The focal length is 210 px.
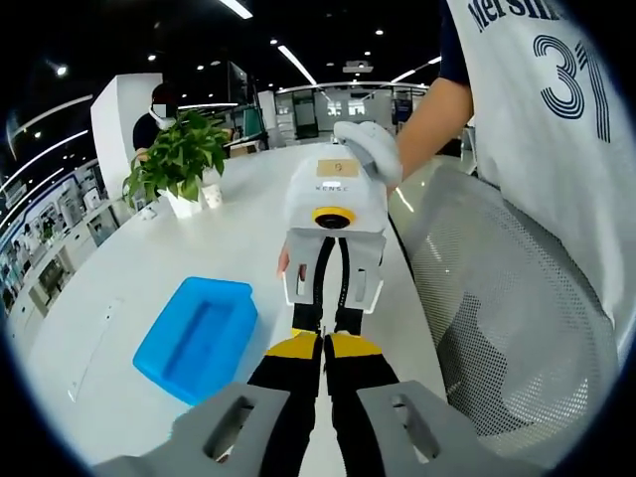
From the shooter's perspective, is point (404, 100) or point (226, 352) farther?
point (404, 100)

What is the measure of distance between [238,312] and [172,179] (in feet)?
1.612

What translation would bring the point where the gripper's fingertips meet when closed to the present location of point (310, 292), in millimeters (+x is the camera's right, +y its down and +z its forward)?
(-13, -15, 54)

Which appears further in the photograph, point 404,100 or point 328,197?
point 404,100

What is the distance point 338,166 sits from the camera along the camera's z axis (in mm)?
121

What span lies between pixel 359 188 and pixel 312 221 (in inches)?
1.46

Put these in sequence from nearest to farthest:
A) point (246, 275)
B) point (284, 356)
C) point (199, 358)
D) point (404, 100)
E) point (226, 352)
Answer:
point (284, 356) → point (226, 352) → point (199, 358) → point (246, 275) → point (404, 100)

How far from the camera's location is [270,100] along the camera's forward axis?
4992mm

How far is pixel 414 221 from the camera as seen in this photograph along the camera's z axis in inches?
14.27

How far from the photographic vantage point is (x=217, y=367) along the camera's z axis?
0.541 feet

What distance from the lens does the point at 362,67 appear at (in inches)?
158.09

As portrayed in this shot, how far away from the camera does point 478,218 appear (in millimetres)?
228

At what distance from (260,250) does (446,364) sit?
364mm

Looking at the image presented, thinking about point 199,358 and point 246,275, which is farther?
point 246,275

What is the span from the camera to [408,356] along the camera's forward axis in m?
0.194

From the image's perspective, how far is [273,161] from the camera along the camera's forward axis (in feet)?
3.799

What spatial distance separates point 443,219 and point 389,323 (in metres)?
0.185

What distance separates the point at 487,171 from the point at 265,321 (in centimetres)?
36.6

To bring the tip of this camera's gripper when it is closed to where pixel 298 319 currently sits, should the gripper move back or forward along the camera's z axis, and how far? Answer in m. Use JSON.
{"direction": "forward", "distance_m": 0.048}

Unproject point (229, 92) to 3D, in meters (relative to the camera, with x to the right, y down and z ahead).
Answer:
(-0.680, -1.082, 1.150)

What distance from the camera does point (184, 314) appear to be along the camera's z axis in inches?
9.64

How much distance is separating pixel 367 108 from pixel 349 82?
0.918m

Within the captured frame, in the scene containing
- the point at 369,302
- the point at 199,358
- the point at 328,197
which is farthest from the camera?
the point at 199,358

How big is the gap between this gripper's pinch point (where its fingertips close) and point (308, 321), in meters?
0.050

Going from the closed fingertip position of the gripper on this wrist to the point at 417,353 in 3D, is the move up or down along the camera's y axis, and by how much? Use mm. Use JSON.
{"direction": "down", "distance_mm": 69}

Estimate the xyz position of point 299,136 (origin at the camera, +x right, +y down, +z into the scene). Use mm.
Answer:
(-636, -2977, 5496)

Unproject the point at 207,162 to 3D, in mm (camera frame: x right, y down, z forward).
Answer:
(-350, -238, 541)
